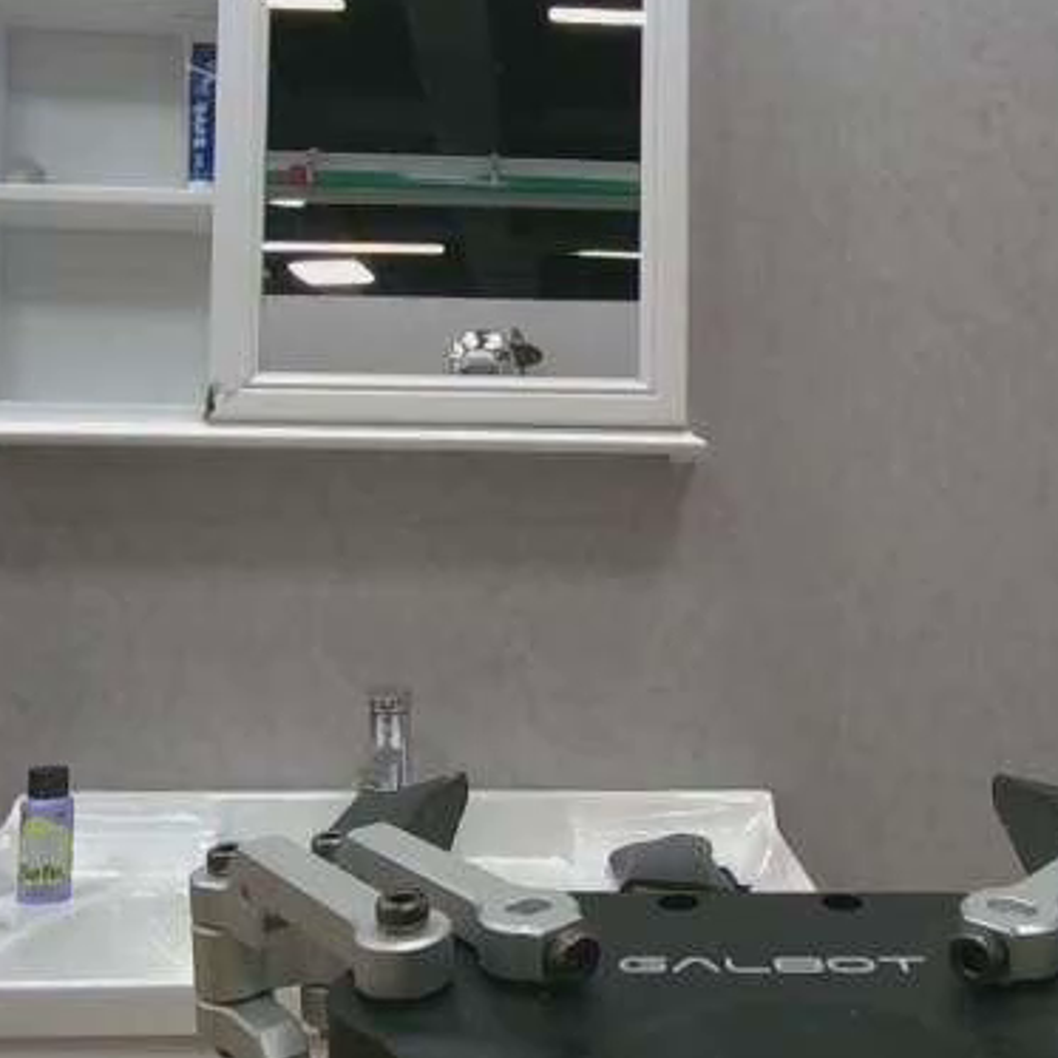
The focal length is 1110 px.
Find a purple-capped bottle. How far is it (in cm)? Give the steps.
Pixel: (43, 835)
Endpoints: (45, 767), (45, 903)
Apparent size = 903 − 767 = 136 px
Physical size ≈ 12.2 cm
Depth = focal length × physical size / apparent size = 1110 × 12.2 / 136 = 99.6 cm
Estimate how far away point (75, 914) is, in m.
0.979
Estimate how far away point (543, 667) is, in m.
1.199
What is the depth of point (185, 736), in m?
1.174
